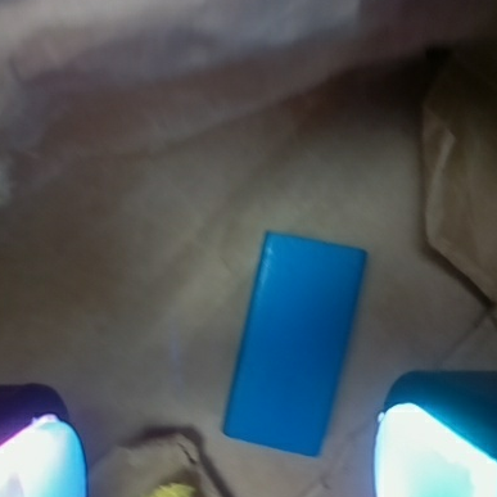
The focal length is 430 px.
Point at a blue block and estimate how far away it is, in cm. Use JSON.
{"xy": [308, 280], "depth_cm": 11.9}
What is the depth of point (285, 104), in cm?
12.5
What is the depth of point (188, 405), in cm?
13.6
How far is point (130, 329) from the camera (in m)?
0.13
